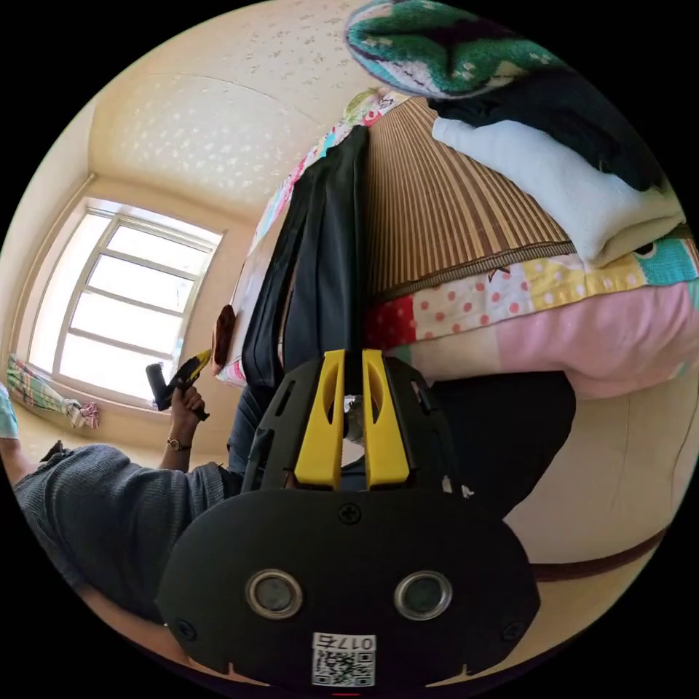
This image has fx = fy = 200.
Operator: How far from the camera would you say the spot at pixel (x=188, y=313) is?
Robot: 1.45 m
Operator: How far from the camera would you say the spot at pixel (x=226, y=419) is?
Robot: 1.55 m
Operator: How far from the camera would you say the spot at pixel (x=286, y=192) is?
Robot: 0.99 m
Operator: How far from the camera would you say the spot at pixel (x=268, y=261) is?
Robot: 0.71 m
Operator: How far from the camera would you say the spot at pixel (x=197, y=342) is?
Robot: 1.43 m
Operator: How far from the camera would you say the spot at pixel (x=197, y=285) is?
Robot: 1.55 m
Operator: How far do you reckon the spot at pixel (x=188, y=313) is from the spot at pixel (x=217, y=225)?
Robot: 0.92 m
